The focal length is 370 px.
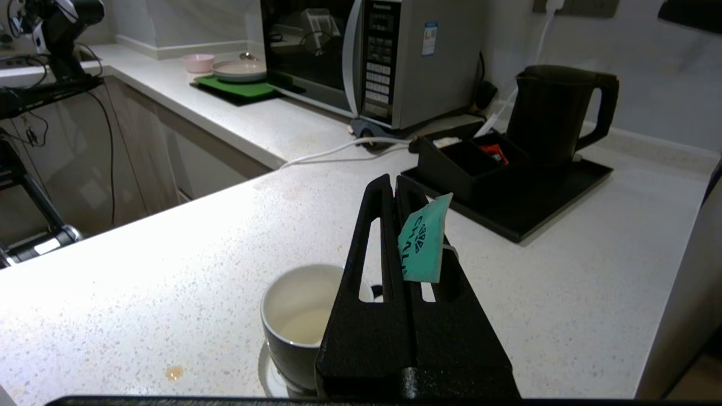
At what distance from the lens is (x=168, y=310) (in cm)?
40.8

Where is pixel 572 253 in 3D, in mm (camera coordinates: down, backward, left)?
(60, -515, -297)

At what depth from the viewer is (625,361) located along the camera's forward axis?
1.216 ft

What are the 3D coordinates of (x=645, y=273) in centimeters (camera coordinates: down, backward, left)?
(8.2, -48.2, -37.5)

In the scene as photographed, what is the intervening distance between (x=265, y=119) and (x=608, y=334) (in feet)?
2.695

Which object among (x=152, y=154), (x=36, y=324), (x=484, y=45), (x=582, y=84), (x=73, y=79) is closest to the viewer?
(x=36, y=324)

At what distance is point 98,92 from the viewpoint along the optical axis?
1.372 m

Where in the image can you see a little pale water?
(304,327)

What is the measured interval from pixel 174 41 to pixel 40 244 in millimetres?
903

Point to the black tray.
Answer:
(542, 208)

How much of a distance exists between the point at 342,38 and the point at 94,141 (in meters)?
1.194

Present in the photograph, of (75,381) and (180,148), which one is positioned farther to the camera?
(180,148)

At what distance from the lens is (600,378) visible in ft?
1.163

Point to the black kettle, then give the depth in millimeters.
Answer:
(556, 115), 635 millimeters

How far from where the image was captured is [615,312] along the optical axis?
1.390ft

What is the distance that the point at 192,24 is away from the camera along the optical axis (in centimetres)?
147.7

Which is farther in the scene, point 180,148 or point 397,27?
point 180,148

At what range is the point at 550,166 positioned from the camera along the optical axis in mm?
675

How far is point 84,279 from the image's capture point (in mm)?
441
